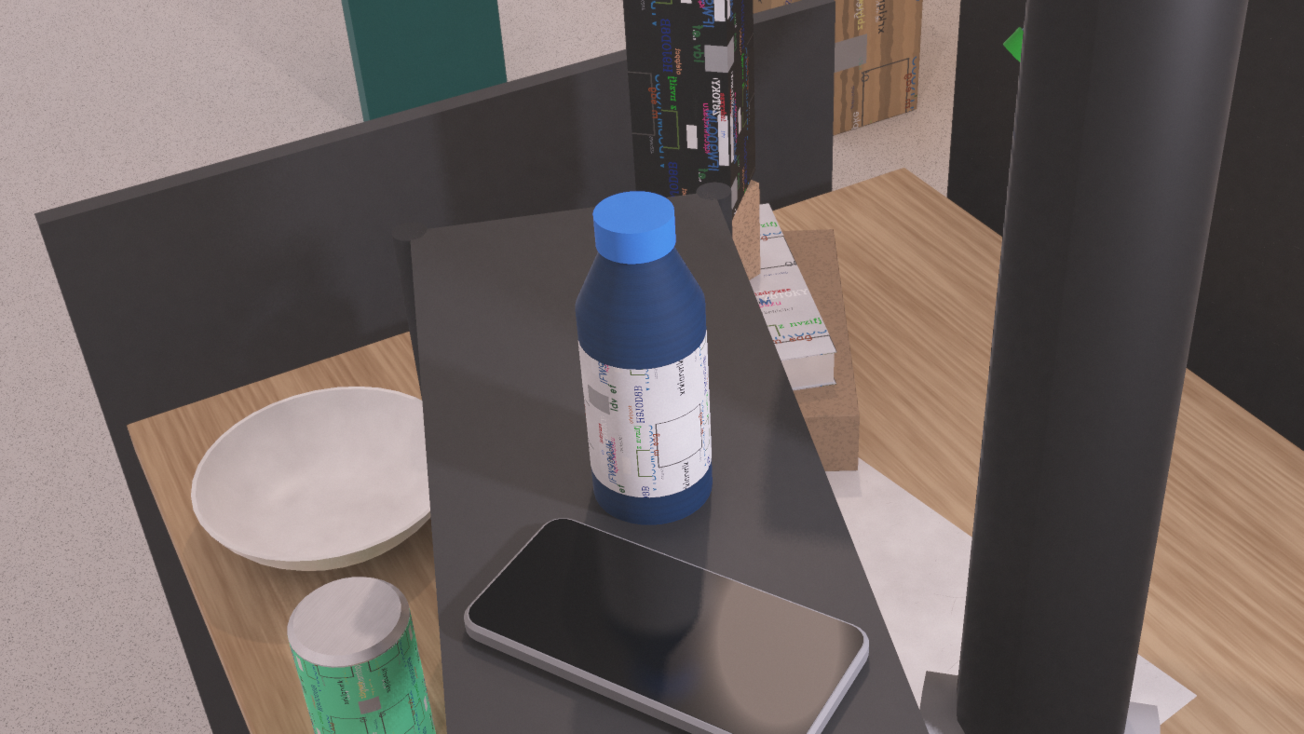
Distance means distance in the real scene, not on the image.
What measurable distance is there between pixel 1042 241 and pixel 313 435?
694 mm

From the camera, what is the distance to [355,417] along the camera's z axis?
3.676ft

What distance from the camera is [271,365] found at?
137.0cm

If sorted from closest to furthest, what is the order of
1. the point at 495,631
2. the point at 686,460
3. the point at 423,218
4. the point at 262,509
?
the point at 495,631, the point at 686,460, the point at 262,509, the point at 423,218

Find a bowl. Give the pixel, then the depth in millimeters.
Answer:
(318, 479), 1103 millimeters

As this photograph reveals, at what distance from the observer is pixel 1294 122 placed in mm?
1068

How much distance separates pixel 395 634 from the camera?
81.8cm

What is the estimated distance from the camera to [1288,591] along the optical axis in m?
0.971

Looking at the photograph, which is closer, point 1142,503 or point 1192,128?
point 1192,128

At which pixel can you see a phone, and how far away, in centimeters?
(667, 635), 56.5 centimeters

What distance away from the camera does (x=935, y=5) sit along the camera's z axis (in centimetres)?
342.3

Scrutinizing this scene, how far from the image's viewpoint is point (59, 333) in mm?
2566

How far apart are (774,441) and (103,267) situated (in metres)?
0.775

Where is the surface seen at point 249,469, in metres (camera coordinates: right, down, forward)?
(-0.286, 0.073, 1.089)

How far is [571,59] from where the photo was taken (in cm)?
330.3

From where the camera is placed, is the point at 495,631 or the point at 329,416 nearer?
the point at 495,631

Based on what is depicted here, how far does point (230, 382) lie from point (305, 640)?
0.590 metres

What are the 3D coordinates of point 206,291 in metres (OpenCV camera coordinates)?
(-0.378, -0.064, 1.301)

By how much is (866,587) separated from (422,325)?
271 mm
